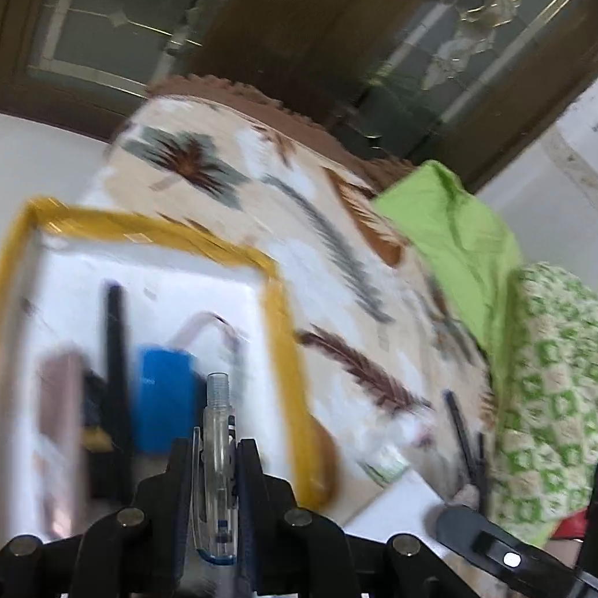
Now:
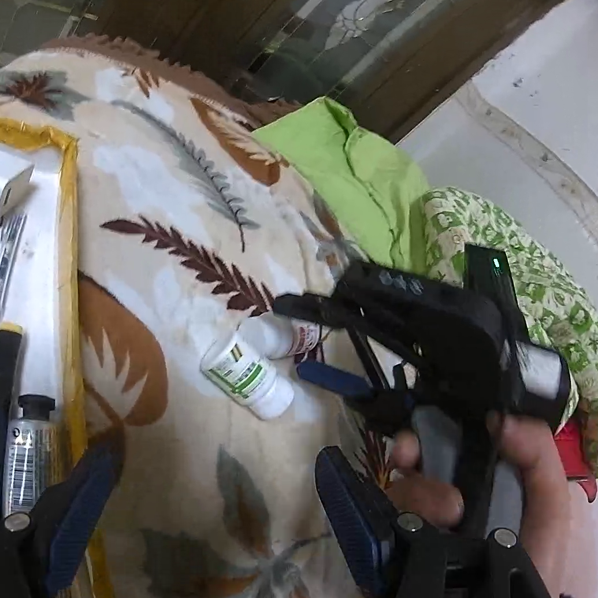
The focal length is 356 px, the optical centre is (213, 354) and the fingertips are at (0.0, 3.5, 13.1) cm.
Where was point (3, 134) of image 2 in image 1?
[207, 249]
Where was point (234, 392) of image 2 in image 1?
[382, 481]
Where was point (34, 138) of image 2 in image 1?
[236, 256]
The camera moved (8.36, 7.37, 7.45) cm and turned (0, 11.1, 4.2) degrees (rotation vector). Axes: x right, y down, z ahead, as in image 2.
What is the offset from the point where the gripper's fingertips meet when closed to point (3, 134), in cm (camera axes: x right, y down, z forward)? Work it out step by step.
In image 1: (207, 249)
Lens distortion: too large to triangulate
Estimated depth ≈ 17.2 cm
Right of the camera ≈ -13.9 cm
Down from the camera ≈ -14.6 cm
Offset = (right, down, depth) - fingertips = (-13.9, -14.6, 17.2) - (0.0, 3.5, 13.1) = (-13.9, -18.1, 4.1) cm
Between the fingers? no
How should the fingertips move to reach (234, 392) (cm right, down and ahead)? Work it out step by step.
In image 1: (382, 481)
Lens distortion: too large to triangulate
Estimated depth ≈ 22.0 cm
Right of the camera = (x - centre x) × depth / focal length = (234 - 213) × 22.0 / 356 = 1.3 cm
Down from the camera = (y - centre y) × depth / focal length = (392 - 354) × 22.0 / 356 = 2.3 cm
Offset = (right, down, depth) - fingertips = (1.3, 2.3, 22.0) - (0.0, 3.5, 13.1) = (1.3, -1.2, 8.9) cm
Between the fingers? no
